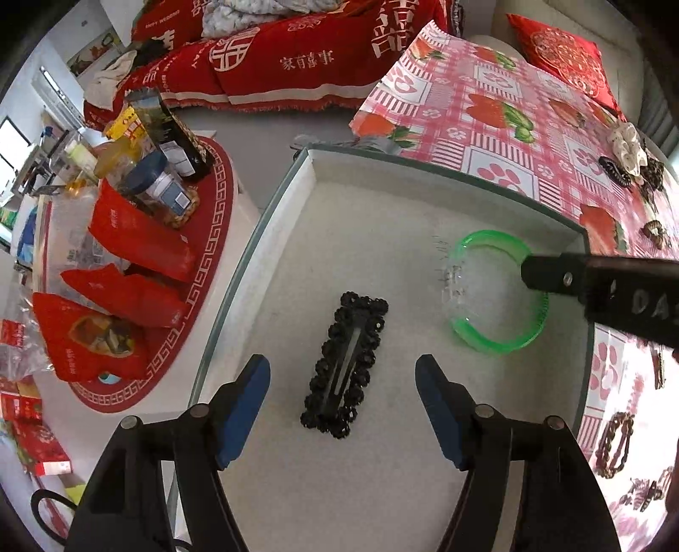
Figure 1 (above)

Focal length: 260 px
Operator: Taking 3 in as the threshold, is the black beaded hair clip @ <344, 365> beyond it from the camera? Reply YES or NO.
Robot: YES.
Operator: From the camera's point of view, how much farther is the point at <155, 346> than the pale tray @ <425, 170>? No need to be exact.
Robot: Roughly 9 in.
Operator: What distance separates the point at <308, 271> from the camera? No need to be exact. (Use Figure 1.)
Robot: The camera is 6 in from the point at <308, 271>.
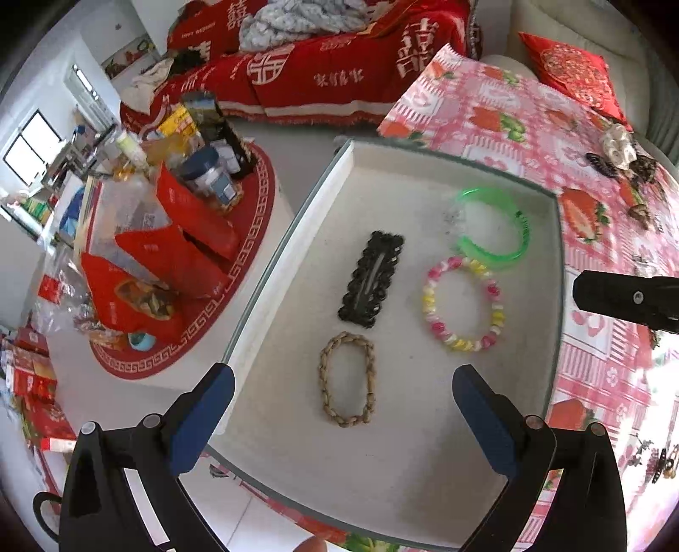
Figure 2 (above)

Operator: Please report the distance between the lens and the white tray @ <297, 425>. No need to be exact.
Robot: The depth is 6 in.
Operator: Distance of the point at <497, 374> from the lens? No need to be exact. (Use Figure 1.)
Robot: Estimated at 5 in.
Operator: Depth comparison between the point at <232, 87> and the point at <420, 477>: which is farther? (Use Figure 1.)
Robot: I think the point at <232, 87>.
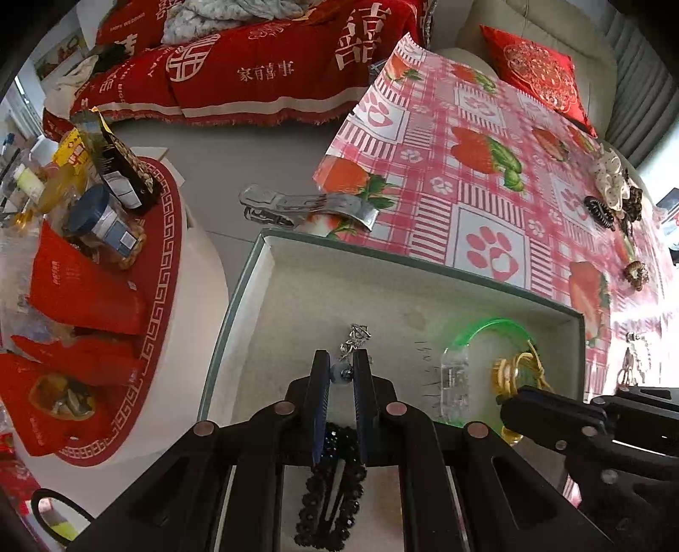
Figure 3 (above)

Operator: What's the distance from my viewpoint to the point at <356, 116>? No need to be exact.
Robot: I'd estimate 8 in.
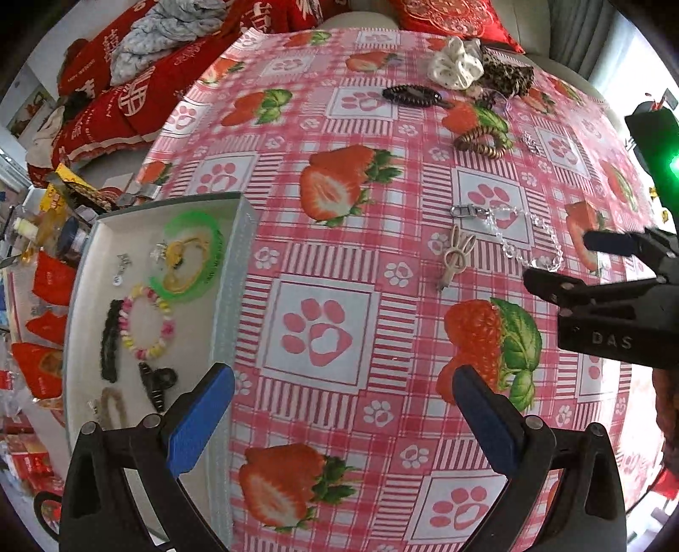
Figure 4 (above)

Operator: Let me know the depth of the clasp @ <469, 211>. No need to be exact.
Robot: Approximately 7 in.
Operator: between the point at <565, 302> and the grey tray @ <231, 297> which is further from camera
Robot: The grey tray @ <231, 297> sits farther back.
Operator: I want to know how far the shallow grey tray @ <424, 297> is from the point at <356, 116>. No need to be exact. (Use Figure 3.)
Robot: Around 7 in, point to point.
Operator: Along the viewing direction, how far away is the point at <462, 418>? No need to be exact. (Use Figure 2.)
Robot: 6 in, roughly.
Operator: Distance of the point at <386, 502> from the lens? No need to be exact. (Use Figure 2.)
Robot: Its depth is about 5 in.
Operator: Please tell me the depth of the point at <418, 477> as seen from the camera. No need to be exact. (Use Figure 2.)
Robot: 5 in, roughly.
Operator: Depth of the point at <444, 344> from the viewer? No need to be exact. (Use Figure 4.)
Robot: Maybe 6 in.
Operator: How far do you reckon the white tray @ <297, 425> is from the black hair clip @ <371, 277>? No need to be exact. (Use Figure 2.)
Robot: About 5 in apart.
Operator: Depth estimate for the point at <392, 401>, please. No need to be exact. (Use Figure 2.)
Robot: Roughly 6 in.
